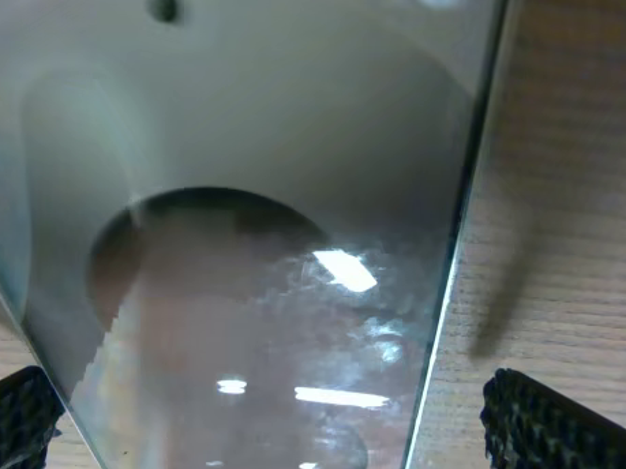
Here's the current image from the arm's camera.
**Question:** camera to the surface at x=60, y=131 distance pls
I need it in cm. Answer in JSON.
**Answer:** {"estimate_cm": 6.3}

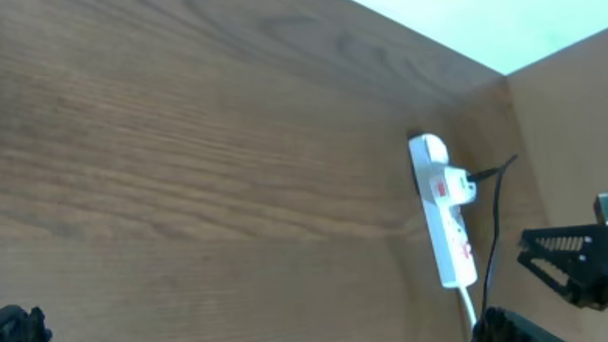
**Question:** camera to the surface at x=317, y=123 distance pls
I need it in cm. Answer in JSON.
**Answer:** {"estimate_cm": 59.6}

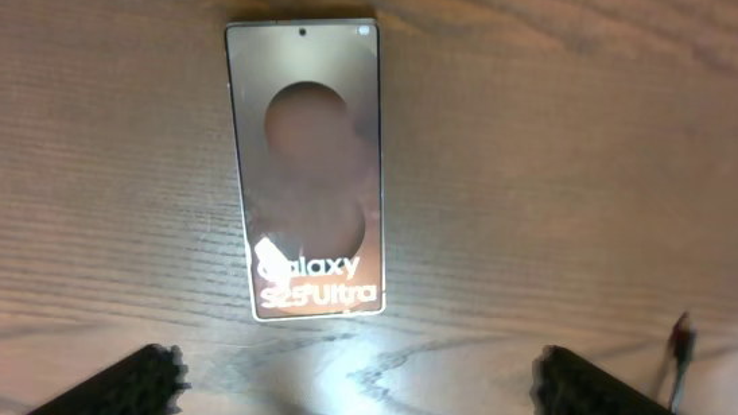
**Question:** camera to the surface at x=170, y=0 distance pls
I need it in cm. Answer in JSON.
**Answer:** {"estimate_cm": 21.0}

